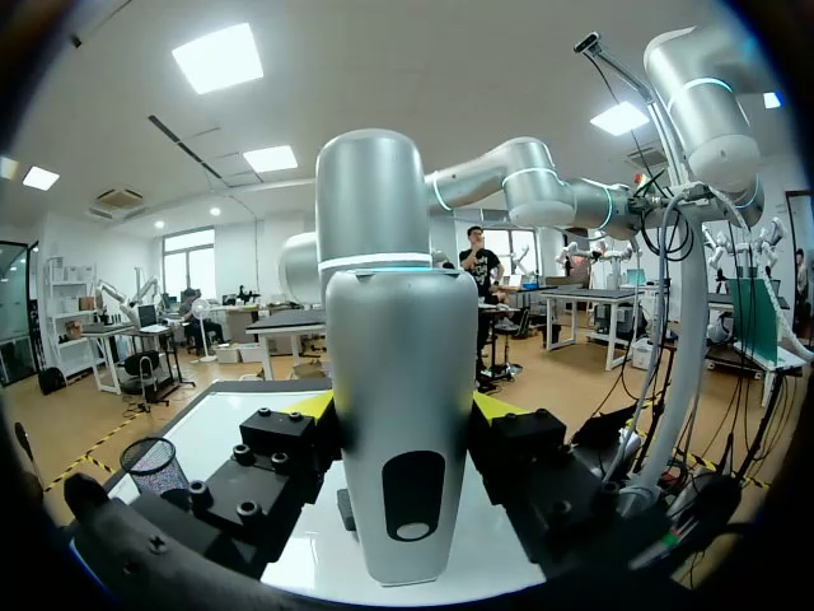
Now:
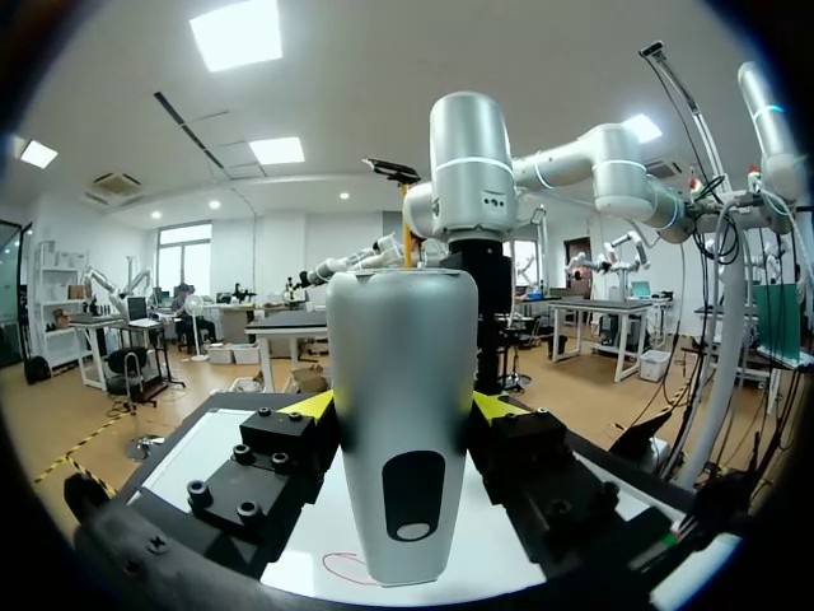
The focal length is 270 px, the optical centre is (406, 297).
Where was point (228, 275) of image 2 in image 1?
[232, 277]
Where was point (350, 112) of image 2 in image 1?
[335, 119]
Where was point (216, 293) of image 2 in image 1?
[222, 295]
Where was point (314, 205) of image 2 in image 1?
[312, 206]
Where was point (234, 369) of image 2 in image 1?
[241, 368]
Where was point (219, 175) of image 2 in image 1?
[217, 184]
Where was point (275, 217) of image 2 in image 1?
[275, 219]
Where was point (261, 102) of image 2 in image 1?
[250, 117]
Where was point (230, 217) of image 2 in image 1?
[231, 222]
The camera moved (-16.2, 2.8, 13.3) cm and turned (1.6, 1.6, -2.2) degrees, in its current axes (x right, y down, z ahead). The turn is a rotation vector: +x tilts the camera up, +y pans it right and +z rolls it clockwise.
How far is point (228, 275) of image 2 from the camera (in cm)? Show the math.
In image 1: (232, 277)
Lens distortion: too large to triangulate
Depth ≈ 448.6 cm
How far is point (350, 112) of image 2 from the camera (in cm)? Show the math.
In image 1: (335, 119)
Lens distortion: too large to triangulate
Depth ≈ 207.3 cm
